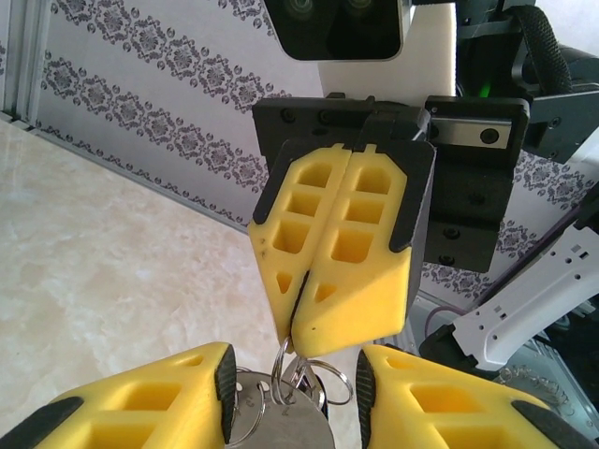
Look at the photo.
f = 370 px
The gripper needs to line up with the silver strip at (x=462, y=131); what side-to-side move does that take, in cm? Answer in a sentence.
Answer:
My estimate is 6.0 cm right.
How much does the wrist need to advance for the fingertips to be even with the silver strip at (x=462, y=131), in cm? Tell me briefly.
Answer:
6.6 cm along the approach axis.
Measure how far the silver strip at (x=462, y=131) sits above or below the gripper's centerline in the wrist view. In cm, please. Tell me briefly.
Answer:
About 4.5 cm up.
